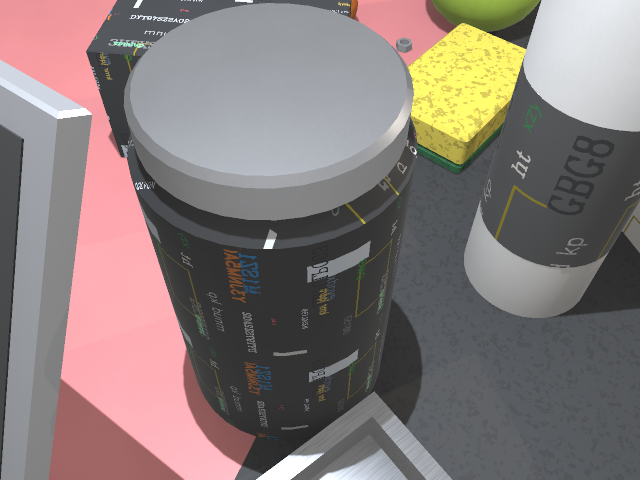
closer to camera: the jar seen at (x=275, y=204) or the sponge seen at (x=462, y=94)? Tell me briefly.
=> That would be the jar.
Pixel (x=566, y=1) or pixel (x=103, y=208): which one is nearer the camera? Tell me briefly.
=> The closer one is pixel (x=566, y=1).
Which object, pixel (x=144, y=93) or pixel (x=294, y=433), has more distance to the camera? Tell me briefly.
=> Pixel (x=294, y=433), I'd say.
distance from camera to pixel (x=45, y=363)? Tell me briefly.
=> Its depth is about 148 mm.
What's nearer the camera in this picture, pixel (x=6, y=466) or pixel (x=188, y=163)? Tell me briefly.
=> Pixel (x=188, y=163), by the look of it.
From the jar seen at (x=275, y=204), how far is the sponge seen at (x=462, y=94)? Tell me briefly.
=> Somewhere around 240 mm.
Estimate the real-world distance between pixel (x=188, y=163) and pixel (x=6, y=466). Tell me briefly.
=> Approximately 96 mm.
